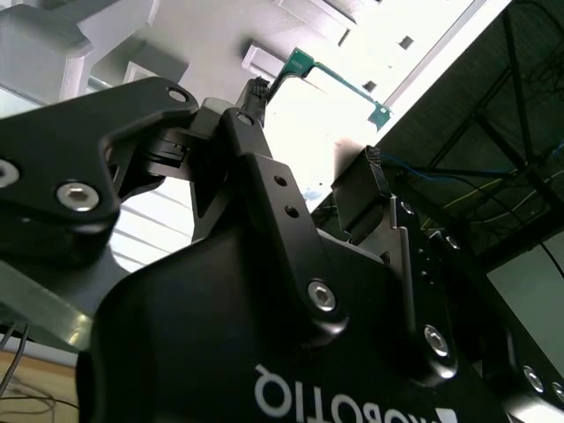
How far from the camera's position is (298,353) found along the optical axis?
6.6cm

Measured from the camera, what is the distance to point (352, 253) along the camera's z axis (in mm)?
96

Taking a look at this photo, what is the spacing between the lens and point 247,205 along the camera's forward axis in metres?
0.088

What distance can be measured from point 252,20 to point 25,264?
234 millimetres

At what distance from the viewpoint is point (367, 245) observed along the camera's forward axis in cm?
12.8

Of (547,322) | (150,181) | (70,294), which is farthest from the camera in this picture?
(547,322)

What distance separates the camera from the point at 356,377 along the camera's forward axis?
0.225 feet

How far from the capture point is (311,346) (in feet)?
0.221

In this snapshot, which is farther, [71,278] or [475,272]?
[475,272]

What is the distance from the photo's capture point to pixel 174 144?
10.7 centimetres

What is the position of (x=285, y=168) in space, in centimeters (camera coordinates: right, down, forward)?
(0.2, -1.2, 9.8)

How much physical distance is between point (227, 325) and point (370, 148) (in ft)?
0.397

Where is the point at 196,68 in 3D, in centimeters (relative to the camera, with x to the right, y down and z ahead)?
(-6.3, -10.8, 26.6)

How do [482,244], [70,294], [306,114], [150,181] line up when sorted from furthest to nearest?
1. [482,244]
2. [306,114]
3. [150,181]
4. [70,294]

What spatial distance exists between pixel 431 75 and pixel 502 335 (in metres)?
0.233

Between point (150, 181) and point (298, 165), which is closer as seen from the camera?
point (150, 181)

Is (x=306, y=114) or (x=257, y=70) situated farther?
(x=257, y=70)

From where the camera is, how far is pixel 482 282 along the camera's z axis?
113mm

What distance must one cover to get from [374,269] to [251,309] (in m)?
0.041

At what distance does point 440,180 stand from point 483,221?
334mm

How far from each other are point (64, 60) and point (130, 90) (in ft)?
0.173

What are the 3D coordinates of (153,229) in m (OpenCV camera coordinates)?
(-0.139, 0.021, 0.385)

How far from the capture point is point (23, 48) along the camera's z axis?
123 mm
